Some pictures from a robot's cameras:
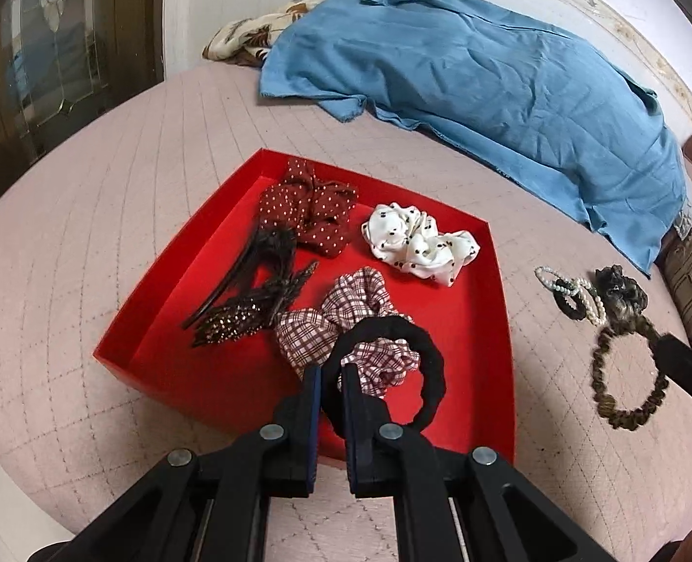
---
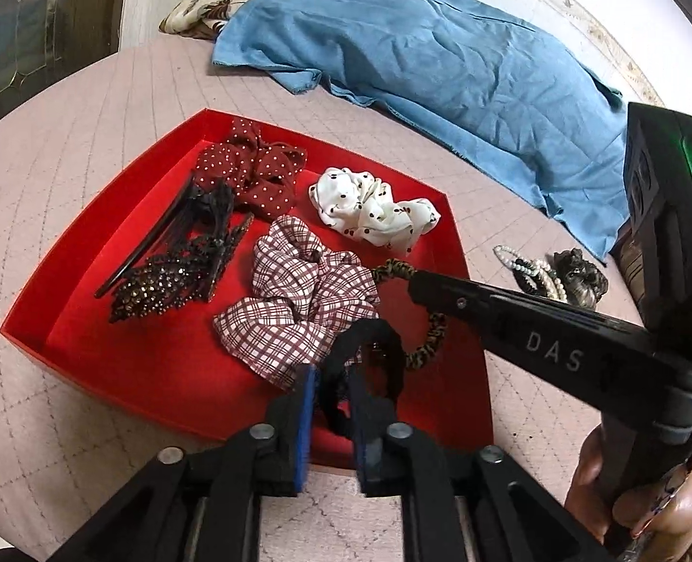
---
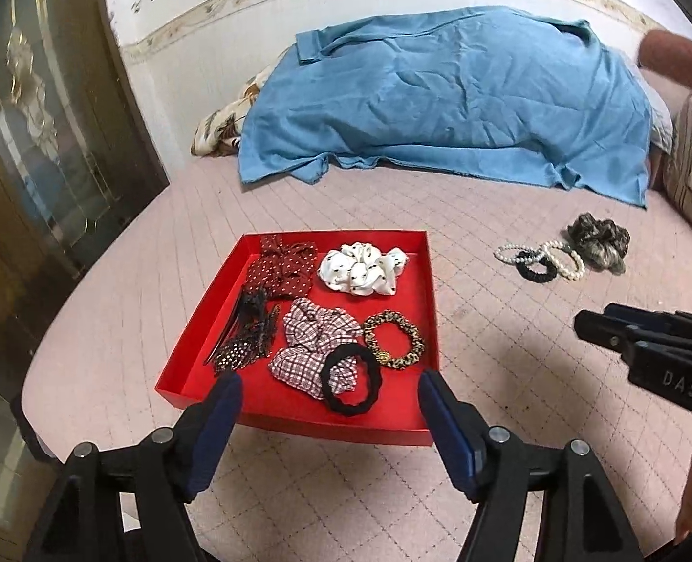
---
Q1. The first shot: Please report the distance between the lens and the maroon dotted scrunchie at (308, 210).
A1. Its depth is about 0.232 m.

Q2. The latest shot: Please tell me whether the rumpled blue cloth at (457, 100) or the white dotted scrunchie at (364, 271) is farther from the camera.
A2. I think the rumpled blue cloth.

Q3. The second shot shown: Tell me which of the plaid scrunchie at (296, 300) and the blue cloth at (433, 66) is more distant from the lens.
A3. The blue cloth is farther.

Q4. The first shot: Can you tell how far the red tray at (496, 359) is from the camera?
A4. The depth is 0.185 m.

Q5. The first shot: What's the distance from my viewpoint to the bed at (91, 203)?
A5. Looks like 0.223 m.

